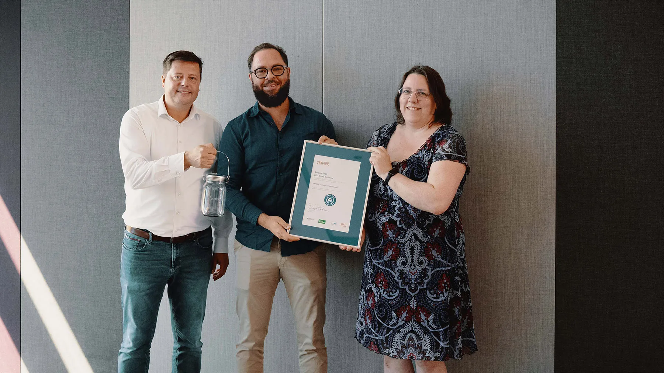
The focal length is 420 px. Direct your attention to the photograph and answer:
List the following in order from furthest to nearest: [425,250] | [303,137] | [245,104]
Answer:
[245,104], [303,137], [425,250]

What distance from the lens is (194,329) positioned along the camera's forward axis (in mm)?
2154

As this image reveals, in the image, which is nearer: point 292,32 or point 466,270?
point 466,270

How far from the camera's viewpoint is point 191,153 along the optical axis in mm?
1917

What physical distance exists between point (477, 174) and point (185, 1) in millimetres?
2043

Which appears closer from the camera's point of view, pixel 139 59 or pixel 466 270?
pixel 466 270

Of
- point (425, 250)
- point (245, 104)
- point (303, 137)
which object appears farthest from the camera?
point (245, 104)

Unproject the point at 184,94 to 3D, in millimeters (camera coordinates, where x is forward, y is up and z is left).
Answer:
(2041, 447, 718)

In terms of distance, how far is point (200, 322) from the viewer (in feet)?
7.12

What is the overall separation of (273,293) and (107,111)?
1.68m

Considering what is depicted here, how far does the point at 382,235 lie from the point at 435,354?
1.80ft

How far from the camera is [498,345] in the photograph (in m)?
2.26

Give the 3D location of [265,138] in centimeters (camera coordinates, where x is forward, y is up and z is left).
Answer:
(212, 25, 34)

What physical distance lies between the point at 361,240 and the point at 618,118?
4.86 ft

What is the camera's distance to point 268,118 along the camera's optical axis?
2145 millimetres

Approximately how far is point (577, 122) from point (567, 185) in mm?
332

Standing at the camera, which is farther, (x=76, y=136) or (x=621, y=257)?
(x=76, y=136)

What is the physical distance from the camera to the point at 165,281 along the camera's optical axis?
6.82ft

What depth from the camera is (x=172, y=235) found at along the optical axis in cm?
204

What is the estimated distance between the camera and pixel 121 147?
80.6 inches

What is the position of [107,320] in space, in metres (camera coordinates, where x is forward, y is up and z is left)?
(2.77, -0.89, 1.48)

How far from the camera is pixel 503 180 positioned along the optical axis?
2.24 metres

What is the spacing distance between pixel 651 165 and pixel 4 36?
13.3ft
